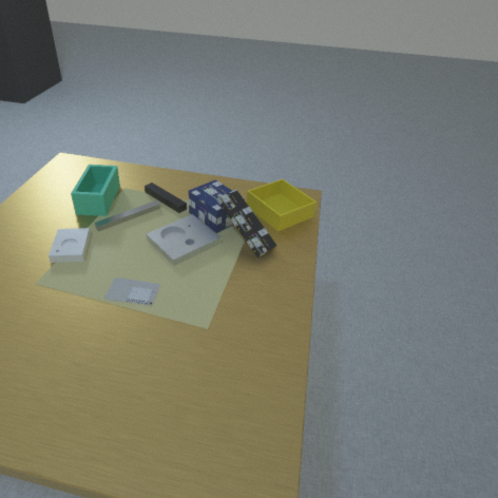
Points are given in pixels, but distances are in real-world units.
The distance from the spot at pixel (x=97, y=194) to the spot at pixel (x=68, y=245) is 13.2 centimetres.
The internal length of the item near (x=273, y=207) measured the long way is 10.9 centimetres.
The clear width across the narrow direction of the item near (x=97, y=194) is 5.3 centimetres.
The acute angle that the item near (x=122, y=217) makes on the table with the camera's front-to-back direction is 46 degrees.
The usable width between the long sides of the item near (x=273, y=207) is 9.8 centimetres.
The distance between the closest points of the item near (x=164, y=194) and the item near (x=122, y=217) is 1.5 centimetres.
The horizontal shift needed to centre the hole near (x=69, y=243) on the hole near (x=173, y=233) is 20.2 centimetres.
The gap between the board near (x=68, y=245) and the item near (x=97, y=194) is 6.7 centimetres.
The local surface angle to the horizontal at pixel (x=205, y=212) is 90 degrees.
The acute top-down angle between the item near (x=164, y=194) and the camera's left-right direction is 41 degrees.
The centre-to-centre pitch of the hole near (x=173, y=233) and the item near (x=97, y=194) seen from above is 23.3 centimetres.
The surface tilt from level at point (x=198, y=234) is 1 degree.
